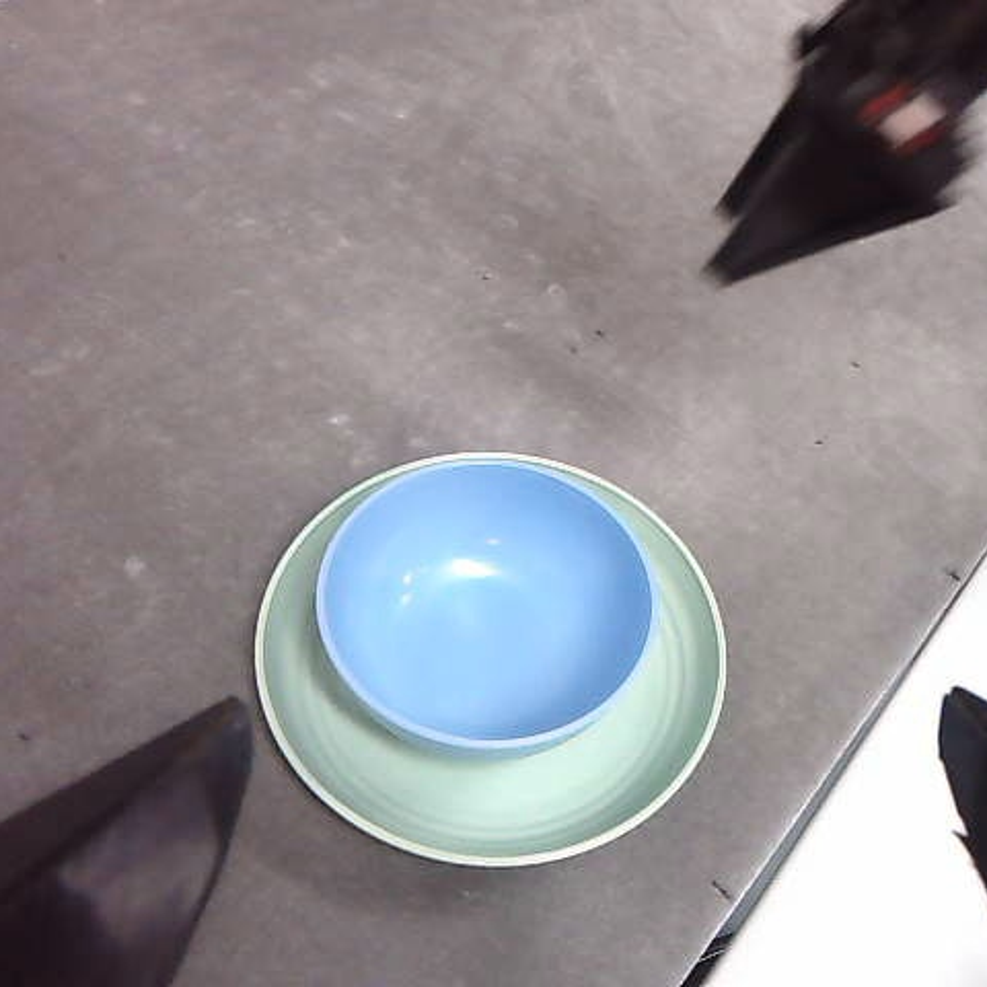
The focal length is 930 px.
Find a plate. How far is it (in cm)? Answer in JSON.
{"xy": [677, 681], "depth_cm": 42.0}
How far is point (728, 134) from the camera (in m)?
0.754
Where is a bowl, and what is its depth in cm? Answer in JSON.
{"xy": [484, 597], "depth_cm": 43.8}
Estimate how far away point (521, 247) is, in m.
0.615
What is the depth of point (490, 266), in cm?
59.7
